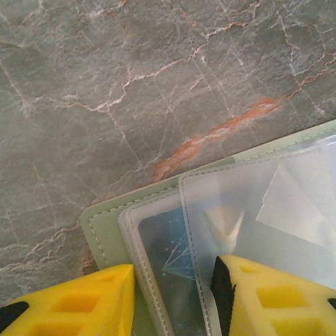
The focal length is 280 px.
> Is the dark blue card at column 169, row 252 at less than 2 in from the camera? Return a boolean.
False
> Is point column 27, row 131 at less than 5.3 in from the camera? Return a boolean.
True
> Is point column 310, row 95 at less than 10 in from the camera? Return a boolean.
True
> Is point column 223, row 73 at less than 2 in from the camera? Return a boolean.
False
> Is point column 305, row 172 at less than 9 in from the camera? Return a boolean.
True
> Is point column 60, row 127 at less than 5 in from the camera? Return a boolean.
True
